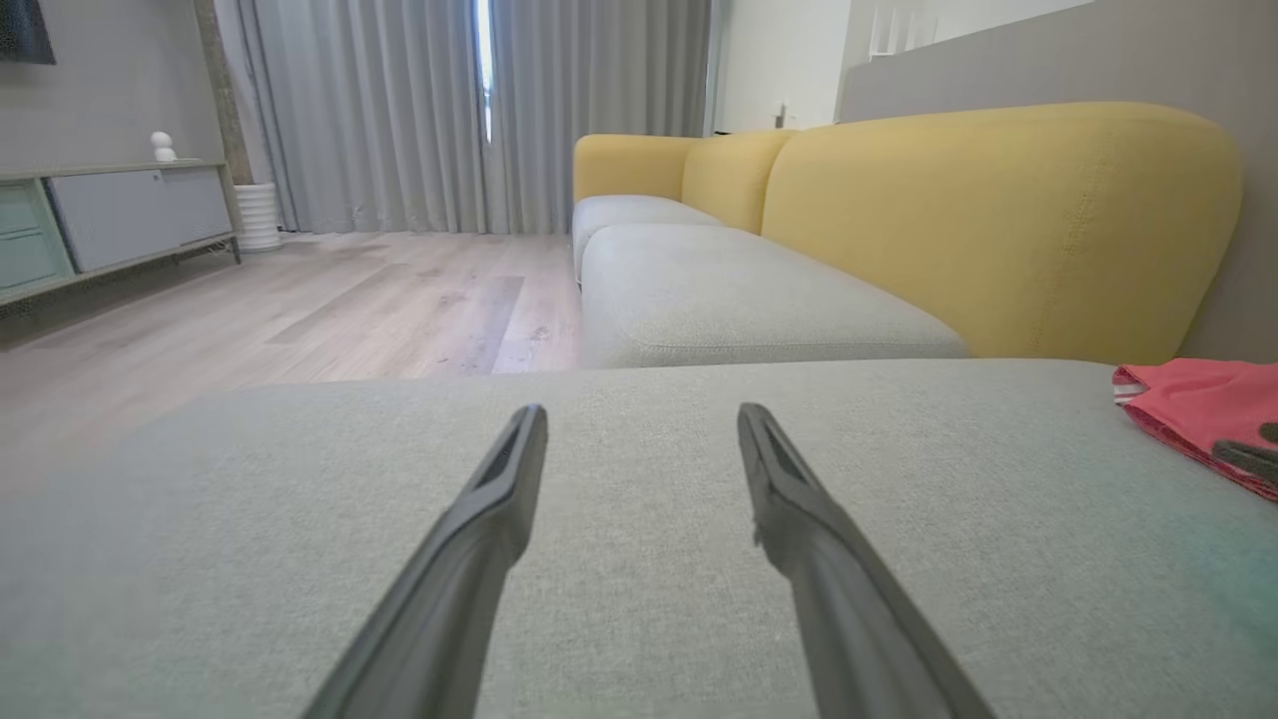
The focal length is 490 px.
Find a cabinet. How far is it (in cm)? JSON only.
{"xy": [111, 216], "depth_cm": 163.4}
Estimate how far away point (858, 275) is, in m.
1.094
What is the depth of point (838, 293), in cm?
83.2
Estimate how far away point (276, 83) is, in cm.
293.6
